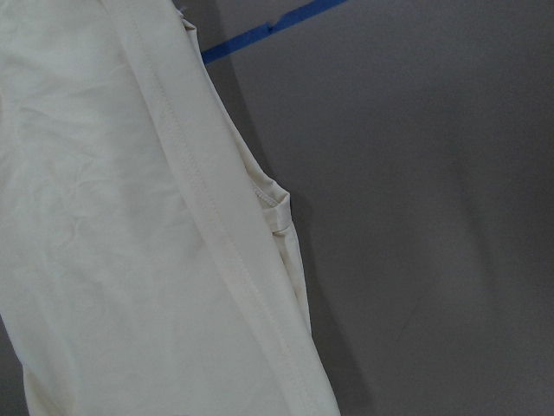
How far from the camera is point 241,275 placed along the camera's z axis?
29.7 centimetres

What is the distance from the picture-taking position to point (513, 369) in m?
0.259

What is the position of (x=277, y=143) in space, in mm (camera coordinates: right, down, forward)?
(0, -46, 293)

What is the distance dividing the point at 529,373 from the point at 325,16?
0.896 feet

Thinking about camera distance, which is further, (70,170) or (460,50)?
(70,170)

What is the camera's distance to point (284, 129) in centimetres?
29.1

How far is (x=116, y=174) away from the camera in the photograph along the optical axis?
1.063 feet

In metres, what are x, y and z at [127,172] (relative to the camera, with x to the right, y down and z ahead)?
(-0.121, -0.028, 0.322)

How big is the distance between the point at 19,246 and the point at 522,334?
40.4 cm

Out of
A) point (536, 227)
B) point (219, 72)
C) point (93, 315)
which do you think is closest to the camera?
point (536, 227)

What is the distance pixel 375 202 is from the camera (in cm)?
27.8

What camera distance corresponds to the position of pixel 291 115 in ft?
0.946

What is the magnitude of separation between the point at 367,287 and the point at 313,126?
0.120 m

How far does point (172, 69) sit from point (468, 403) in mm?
313

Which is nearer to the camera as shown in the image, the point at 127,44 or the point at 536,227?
the point at 536,227

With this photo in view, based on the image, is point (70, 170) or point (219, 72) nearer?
point (219, 72)

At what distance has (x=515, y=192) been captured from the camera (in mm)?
257

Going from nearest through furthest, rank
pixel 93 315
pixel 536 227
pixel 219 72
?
1. pixel 536 227
2. pixel 219 72
3. pixel 93 315

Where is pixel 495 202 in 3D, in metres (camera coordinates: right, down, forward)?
(0.141, -0.003, 0.260)

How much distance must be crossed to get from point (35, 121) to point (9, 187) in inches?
2.60

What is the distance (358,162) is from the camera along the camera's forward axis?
0.916ft

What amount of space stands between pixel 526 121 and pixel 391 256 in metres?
0.121

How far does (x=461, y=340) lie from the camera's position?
26.7cm
